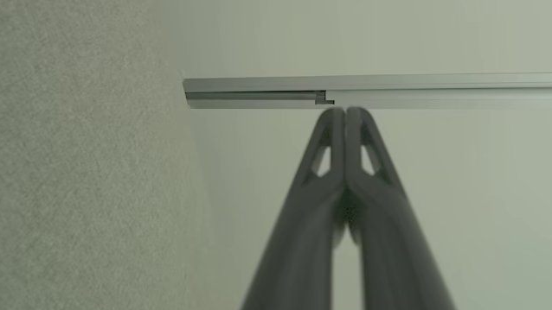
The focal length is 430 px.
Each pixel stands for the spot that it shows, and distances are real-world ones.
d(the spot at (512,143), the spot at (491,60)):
18 cm.
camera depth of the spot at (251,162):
86 cm.
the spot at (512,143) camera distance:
73 cm.
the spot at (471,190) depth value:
81 cm.
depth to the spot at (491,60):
65 cm.
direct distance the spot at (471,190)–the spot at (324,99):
35 cm.
